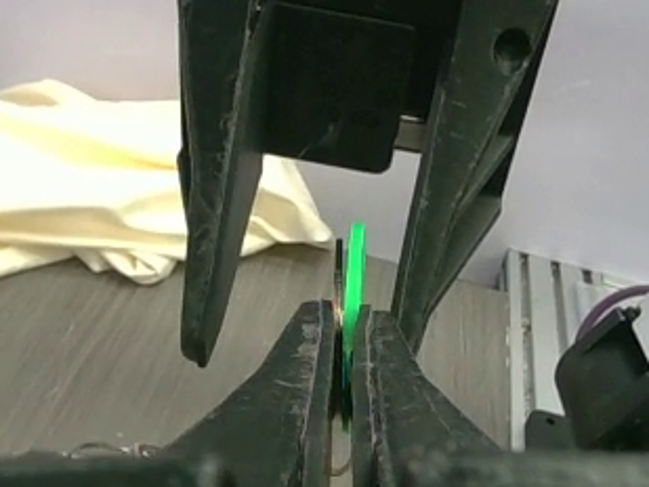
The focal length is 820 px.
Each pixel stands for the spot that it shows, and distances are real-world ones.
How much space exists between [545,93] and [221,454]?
64.1cm

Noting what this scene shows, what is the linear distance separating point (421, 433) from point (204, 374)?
47.6cm

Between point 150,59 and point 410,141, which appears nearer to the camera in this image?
point 410,141

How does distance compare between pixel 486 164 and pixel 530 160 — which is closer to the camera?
pixel 486 164

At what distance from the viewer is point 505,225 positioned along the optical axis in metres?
0.746

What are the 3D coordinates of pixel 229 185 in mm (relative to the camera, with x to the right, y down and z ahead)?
(-21, -13, 181)

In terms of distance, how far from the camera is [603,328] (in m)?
0.435

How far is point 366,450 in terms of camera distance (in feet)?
0.273

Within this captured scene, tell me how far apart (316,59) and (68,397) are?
0.368 meters

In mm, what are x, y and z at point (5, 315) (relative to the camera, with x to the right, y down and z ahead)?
(-214, 48, 558)

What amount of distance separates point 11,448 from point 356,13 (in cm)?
37.3

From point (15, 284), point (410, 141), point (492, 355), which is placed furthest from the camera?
point (492, 355)

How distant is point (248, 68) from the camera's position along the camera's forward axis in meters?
0.181

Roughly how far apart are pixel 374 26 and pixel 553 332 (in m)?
0.515

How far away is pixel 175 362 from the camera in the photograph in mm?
557

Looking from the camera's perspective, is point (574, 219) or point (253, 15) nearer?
point (253, 15)

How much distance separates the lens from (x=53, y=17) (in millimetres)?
710

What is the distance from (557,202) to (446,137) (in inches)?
22.75

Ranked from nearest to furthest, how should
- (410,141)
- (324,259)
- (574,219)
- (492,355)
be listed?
1. (410,141)
2. (492,355)
3. (324,259)
4. (574,219)

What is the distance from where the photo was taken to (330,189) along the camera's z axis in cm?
74.8

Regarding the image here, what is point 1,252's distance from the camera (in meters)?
0.589

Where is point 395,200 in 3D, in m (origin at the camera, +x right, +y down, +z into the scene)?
(0.065, -0.039, 0.744)

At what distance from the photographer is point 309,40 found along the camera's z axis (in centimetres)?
20.8
